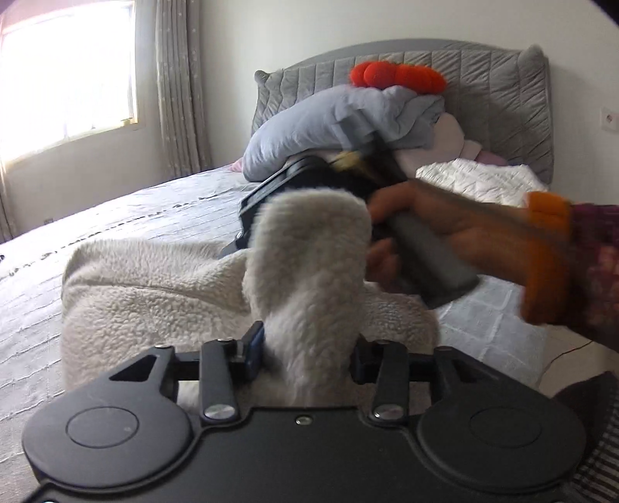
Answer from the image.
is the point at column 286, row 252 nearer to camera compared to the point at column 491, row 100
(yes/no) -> Yes
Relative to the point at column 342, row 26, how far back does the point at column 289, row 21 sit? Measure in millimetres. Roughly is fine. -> 196 millimetres
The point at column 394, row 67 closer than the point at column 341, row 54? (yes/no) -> Yes
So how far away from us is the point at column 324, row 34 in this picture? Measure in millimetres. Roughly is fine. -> 1259 millimetres
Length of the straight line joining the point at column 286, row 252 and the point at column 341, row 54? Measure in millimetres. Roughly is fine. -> 1563 millimetres
